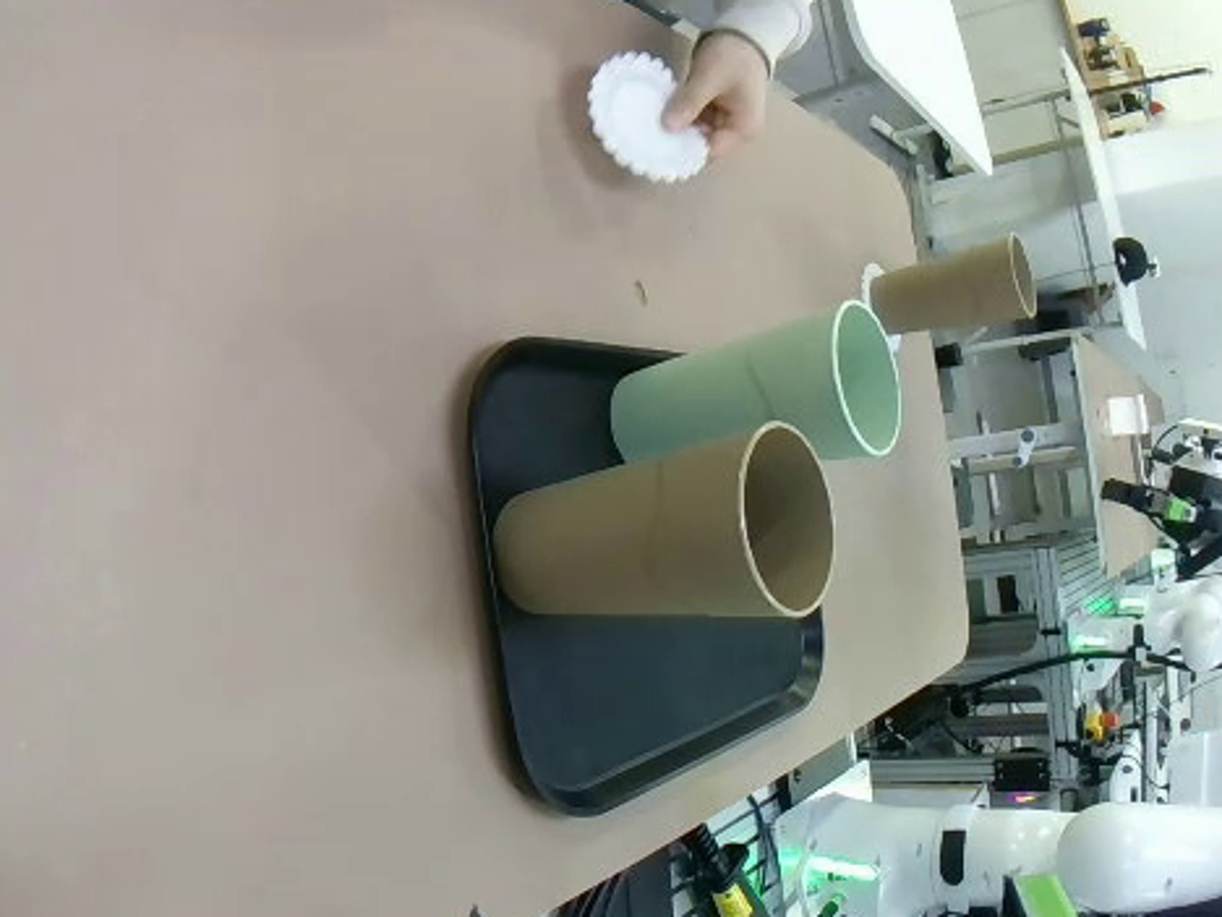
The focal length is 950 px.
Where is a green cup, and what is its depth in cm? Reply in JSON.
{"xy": [818, 374], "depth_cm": 47.7}
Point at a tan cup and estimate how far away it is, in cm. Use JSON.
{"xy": [714, 526], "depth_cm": 38.7}
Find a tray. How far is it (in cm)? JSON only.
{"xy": [614, 701], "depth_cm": 54.8}
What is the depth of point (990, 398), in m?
4.24
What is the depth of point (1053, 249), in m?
4.04
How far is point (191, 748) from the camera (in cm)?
32.9
